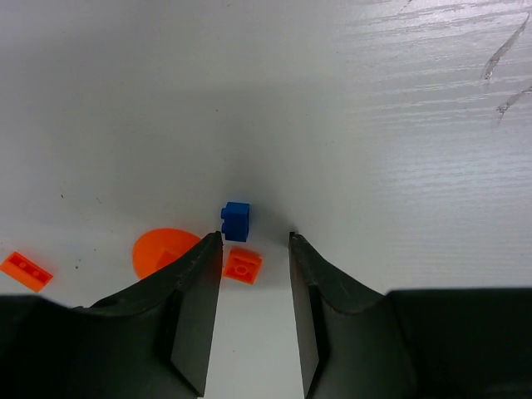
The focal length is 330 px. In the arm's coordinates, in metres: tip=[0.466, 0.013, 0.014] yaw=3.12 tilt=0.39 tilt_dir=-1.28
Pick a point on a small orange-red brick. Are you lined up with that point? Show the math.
Small orange-red brick: at (243, 266)
Where the gripper would land: (255, 237)
Error right in the picture ~ -0.006 m
Error up in the picture ~ -0.015 m
Picture right, in the arm's axes = (cos(yaw), sin(yaw)) = (cos(3.12), sin(3.12)) = (-1.000, 0.022)
Picture up, in the arm's axes = (-sin(yaw), cos(yaw)) = (-0.022, -1.000)
Move = error right * picture right + error up * picture up = -0.006 * (-1.000, 0.022) + (-0.015) * (-0.022, -1.000) = (0.006, 0.015) m
Goal = tip + move = (0.466, 0.013) + (0.006, 0.015) = (0.472, 0.028) m
Distance to move = sqrt(0.006**2 + 0.015**2) = 0.016 m
Lined up (within 0.02 m)? 0.016 < 0.02, so yes
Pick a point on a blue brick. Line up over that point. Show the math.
Blue brick: at (236, 221)
Where the gripper would land: (255, 237)
Error right in the picture ~ -0.006 m
Error up in the picture ~ 0.013 m
Picture right, in the arm's axes = (cos(yaw), sin(yaw)) = (cos(3.12), sin(3.12)) = (-1.000, 0.022)
Picture up, in the arm's axes = (-sin(yaw), cos(yaw)) = (-0.022, -1.000)
Move = error right * picture right + error up * picture up = -0.006 * (-1.000, 0.022) + 0.013 * (-0.022, -1.000) = (0.006, -0.013) m
Goal = tip + move = (0.466, 0.013) + (0.006, -0.013) = (0.472, 0.000) m
Distance to move = sqrt(0.006**2 + (-0.013)**2) = 0.014 m
Lined up before the move (within 0.02 m)? 0.014 < 0.02, so yes
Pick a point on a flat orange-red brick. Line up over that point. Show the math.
Flat orange-red brick: at (25, 271)
Where the gripper would land: (255, 237)
Error right in the picture ~ -0.126 m
Error up in the picture ~ -0.030 m
Picture right, in the arm's axes = (cos(yaw), sin(yaw)) = (cos(3.12), sin(3.12)) = (-1.000, 0.022)
Picture up, in the arm's axes = (-sin(yaw), cos(yaw)) = (-0.022, -1.000)
Move = error right * picture right + error up * picture up = -0.126 * (-1.000, 0.022) + (-0.030) * (-0.022, -1.000) = (0.127, 0.027) m
Goal = tip + move = (0.466, 0.013) + (0.127, 0.027) = (0.593, 0.040) m
Distance to move = sqrt(0.127**2 + 0.027**2) = 0.130 m
Lined up before the move (within 0.02 m)? 0.130 >= 0.02, so no
